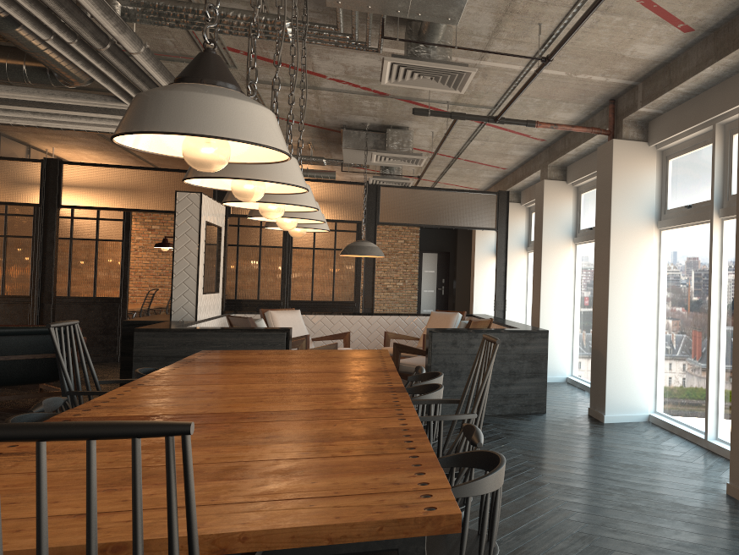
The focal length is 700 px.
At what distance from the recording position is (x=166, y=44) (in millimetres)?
6408

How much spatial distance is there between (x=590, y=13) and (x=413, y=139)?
197 inches

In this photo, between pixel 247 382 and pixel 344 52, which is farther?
pixel 344 52

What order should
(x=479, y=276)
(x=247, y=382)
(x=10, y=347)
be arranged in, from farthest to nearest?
(x=479, y=276), (x=10, y=347), (x=247, y=382)

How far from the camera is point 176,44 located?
6.38 meters

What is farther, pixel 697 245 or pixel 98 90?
pixel 98 90

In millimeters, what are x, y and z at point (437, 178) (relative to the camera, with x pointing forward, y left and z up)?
(12666, -1155, 1730)

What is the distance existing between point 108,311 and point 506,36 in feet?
28.0

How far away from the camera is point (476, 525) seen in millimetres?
3717

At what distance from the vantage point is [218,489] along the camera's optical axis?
5.80ft

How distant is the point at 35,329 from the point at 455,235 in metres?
11.4

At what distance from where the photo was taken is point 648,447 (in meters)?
5.22

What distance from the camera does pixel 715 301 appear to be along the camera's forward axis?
199 inches

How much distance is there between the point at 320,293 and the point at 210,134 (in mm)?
10421

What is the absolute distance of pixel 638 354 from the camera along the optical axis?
625 cm

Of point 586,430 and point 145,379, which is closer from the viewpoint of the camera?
point 145,379

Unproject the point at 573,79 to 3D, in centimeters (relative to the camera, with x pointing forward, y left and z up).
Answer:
(598, -172, 175)

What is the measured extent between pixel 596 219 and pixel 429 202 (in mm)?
4584

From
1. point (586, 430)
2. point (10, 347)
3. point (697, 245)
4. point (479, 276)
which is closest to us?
point (697, 245)

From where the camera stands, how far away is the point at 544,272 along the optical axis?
905 centimetres

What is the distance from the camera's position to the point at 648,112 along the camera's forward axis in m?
5.96

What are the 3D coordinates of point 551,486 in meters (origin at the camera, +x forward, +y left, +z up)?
(4.34, -1.11, -1.32)

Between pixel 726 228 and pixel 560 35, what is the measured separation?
1961 millimetres
